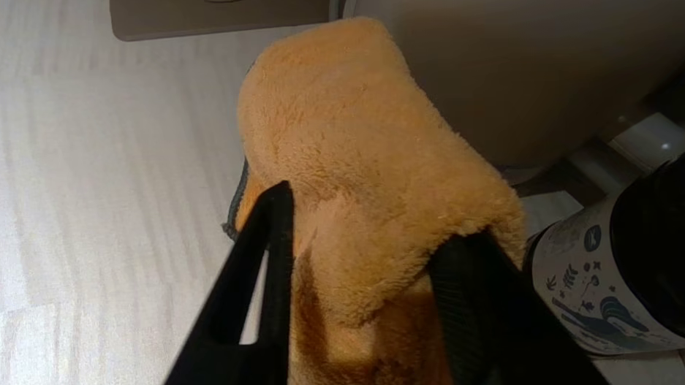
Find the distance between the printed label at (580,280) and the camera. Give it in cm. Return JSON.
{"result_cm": 18.2}
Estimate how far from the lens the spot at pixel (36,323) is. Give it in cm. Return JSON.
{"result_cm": 21.0}
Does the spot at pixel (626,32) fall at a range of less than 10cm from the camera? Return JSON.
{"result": false}
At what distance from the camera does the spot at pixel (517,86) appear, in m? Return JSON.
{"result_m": 0.185}
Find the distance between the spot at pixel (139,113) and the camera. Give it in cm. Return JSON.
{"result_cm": 26.2}
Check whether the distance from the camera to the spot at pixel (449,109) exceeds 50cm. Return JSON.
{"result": false}
